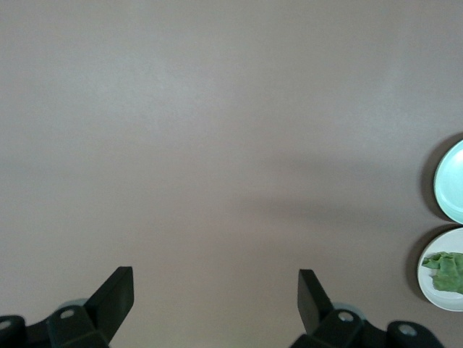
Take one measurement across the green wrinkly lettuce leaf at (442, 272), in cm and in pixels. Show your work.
Physical size ≈ 8.5 cm
Edges: (442, 251), (442, 290)
Size in the image = 290 − 251 = 39 px
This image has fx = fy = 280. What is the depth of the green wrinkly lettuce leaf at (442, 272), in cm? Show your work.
Depth = focal length × physical size / size in the image = 280 × 8.5 / 39 = 61.0 cm
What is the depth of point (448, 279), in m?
0.609
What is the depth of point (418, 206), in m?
0.604
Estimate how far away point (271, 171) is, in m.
0.593
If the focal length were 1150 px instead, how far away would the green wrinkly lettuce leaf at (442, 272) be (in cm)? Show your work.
Depth = focal length × physical size / size in the image = 1150 × 8.5 / 39 = 250.6 cm
